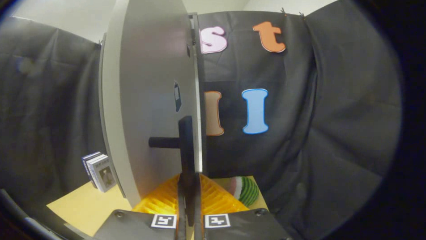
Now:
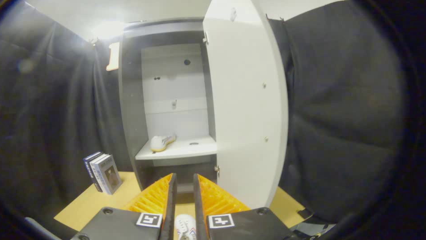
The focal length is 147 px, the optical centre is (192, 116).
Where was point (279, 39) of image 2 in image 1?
[299, 38]
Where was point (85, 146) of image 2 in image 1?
[90, 145]
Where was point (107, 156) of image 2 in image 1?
[105, 157]
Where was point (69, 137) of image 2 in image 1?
[75, 136]
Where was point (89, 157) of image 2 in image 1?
[87, 157]
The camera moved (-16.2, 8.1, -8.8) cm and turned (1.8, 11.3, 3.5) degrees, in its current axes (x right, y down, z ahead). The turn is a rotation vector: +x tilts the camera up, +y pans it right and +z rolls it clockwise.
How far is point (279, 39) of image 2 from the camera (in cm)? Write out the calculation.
In image 1: (299, 38)
Lens distortion: too large to triangulate
Depth ≈ 74.2 cm
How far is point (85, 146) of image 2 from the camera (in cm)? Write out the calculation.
In image 1: (90, 145)
Lens distortion: too large to triangulate
Depth ≈ 83.3 cm
